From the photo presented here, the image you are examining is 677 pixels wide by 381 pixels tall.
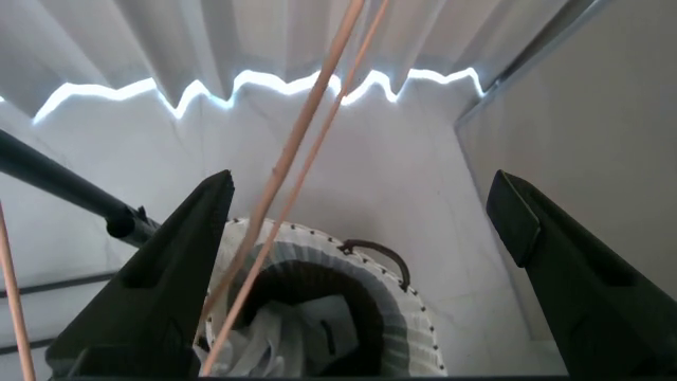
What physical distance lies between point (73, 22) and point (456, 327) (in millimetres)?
1393

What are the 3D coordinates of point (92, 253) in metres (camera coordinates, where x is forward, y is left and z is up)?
(0.995, 0.718, -0.184)

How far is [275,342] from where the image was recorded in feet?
2.055

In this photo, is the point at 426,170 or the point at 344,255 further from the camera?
the point at 426,170

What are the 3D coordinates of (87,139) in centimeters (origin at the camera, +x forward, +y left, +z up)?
(108.4, 79.9, 16.7)

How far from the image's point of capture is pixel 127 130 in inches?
43.76

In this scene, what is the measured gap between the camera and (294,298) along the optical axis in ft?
3.220

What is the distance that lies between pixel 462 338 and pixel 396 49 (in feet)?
3.154

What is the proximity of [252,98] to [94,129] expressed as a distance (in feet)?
1.694

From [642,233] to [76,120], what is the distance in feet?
5.285

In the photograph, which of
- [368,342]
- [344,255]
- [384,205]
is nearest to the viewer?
[344,255]

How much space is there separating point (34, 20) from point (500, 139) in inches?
54.12

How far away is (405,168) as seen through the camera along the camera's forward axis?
1.226 m

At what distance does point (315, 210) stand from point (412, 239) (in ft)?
1.110

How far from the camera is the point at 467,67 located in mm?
1285

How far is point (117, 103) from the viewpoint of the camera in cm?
113.1

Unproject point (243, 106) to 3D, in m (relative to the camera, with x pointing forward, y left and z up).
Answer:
(1.203, 0.325, 0.299)

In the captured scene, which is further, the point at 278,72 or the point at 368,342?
the point at 278,72

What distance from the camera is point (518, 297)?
3.658ft

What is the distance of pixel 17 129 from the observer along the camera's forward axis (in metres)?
1.055

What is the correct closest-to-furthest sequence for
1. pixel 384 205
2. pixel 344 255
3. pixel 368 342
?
pixel 344 255 → pixel 368 342 → pixel 384 205

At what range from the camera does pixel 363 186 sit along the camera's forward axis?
1183 mm

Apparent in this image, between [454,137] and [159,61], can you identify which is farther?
[454,137]
